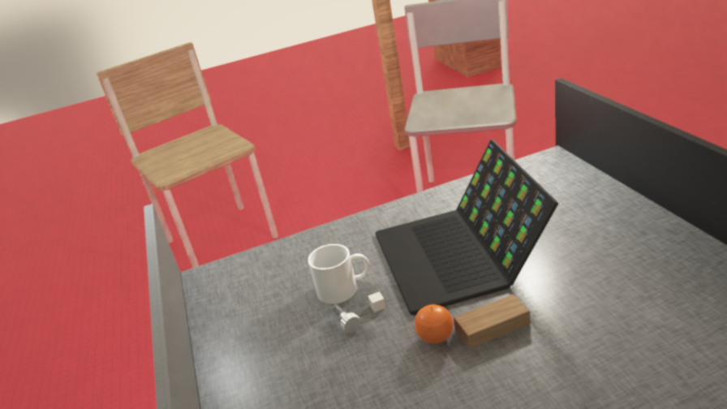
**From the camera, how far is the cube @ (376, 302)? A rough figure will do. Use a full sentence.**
The z-distance from the camera to the cube @ (376, 302) is 1.2 m.

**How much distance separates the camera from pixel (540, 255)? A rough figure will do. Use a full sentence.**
The distance from the camera to pixel (540, 255) is 1.3 m.

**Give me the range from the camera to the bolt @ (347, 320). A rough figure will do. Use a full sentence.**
Looking through the camera, the bolt @ (347, 320) is about 1.2 m away.

